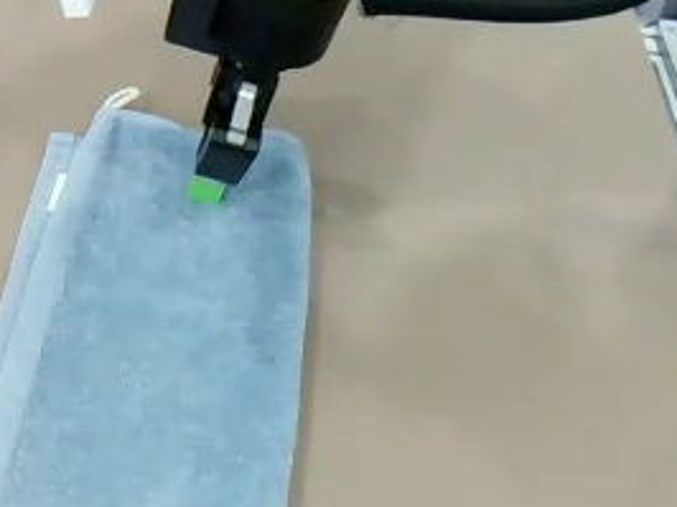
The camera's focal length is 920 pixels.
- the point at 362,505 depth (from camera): 48.0 cm.
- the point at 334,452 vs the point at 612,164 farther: The point at 612,164.
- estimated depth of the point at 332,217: 59.6 cm.
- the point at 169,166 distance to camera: 60.1 cm.
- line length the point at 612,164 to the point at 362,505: 33.1 cm.
